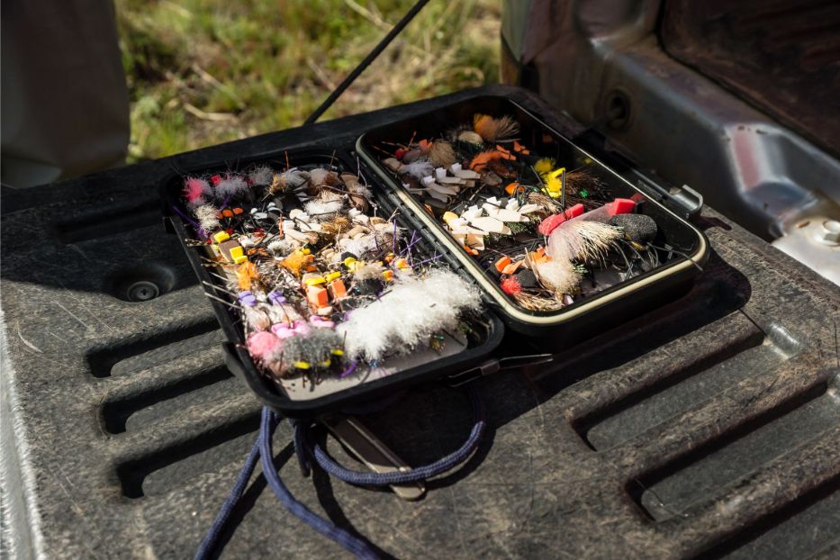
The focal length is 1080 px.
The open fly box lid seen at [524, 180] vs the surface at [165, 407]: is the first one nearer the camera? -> No
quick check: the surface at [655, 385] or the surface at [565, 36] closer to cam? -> The surface at [655, 385]
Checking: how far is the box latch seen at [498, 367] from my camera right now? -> 46.8 centimeters
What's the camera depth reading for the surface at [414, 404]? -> 47.0 centimeters
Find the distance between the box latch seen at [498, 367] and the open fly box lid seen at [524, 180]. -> 13.7 centimeters
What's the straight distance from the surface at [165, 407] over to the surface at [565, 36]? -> 32.4 centimeters
